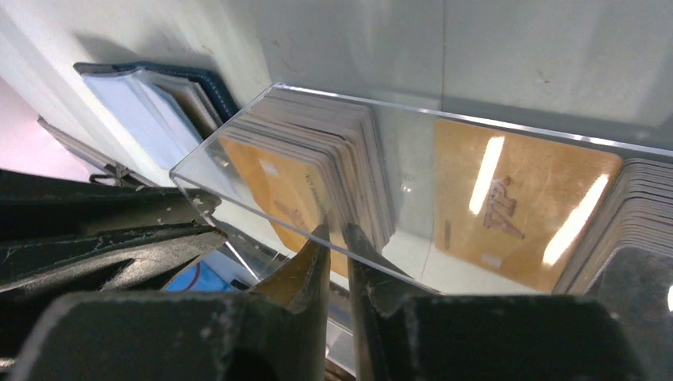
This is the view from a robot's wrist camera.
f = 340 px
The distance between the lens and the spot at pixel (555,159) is 10.4 centimeters.
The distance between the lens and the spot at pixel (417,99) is 12.0 centimeters.
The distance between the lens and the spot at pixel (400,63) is 11.3 centimeters.
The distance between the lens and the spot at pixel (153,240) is 13.0 centimeters.
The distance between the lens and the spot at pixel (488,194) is 12.9 centimeters.
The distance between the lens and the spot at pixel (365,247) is 11.5 centimeters.
